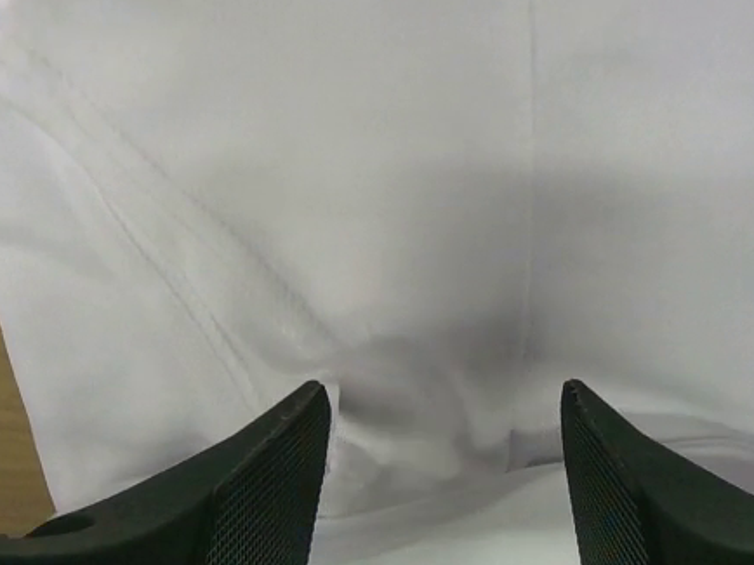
How long is a straight line from the fingertips to the white cloth at column 438, row 152? No need to be exact. Reply in plain English. Answer: The white cloth at column 438, row 152 lies roughly 6 cm from the fingertips.
